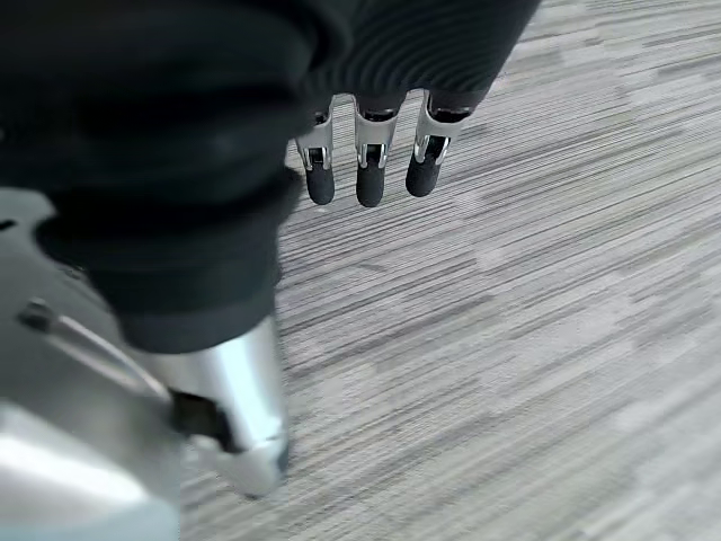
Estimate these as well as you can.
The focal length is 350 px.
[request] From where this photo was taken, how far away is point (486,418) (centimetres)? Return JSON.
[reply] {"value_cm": 49.8}
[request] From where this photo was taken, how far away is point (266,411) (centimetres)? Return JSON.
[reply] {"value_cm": 16.1}
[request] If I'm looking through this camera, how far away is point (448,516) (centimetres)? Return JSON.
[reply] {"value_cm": 47.4}
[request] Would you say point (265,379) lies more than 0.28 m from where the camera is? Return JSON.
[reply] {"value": false}
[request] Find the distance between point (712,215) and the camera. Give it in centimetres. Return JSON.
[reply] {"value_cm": 61.9}
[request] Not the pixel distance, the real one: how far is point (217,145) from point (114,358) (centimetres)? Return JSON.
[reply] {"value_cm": 10.8}
